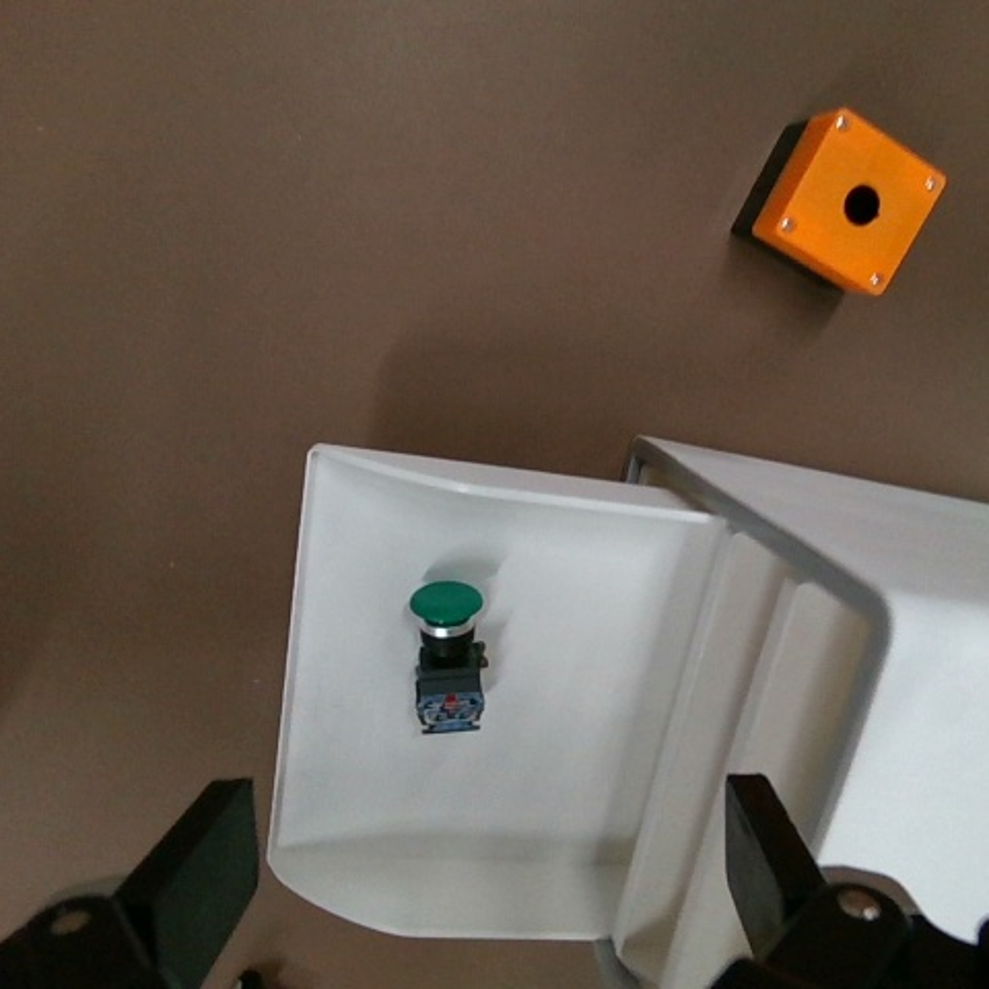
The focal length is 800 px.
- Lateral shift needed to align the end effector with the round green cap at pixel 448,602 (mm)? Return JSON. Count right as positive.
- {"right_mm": -36}
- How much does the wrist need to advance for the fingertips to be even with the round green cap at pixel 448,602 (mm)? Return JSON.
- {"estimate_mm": 255}
